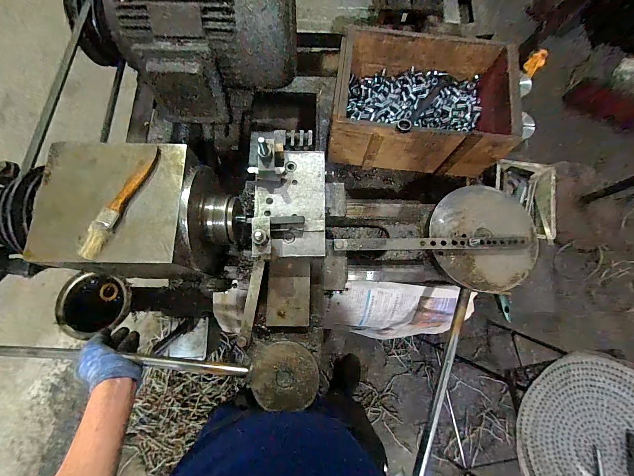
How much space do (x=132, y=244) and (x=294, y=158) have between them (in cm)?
26.6

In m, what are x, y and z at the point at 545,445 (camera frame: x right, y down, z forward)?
(0.485, 0.439, 0.610)

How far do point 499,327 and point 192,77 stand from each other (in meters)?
1.50

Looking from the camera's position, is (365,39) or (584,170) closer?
(365,39)

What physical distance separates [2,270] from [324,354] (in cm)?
105.7

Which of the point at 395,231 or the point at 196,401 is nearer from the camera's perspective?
the point at 395,231

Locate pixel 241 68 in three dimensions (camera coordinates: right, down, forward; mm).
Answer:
(-134, -302, 516)

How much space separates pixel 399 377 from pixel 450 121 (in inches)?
40.89

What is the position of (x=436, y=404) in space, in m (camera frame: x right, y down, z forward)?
(0.191, 0.265, 0.459)

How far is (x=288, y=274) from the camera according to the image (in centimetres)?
47.1

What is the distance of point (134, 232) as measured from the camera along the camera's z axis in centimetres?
34.7

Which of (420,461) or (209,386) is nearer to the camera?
(420,461)

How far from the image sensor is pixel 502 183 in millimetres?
657

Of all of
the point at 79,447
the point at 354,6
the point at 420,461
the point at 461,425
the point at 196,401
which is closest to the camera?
the point at 79,447

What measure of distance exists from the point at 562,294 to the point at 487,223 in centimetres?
130.9

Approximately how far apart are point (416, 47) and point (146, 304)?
79.1 centimetres

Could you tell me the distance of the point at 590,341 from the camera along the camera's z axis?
3.795 feet

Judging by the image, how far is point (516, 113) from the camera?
0.53m

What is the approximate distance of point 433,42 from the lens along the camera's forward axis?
59.9 cm

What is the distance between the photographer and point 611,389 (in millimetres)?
632

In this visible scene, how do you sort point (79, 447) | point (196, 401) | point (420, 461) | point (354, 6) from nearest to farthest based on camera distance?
point (79, 447) → point (420, 461) → point (354, 6) → point (196, 401)

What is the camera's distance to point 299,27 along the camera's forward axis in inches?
32.96

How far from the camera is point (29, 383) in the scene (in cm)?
118.8
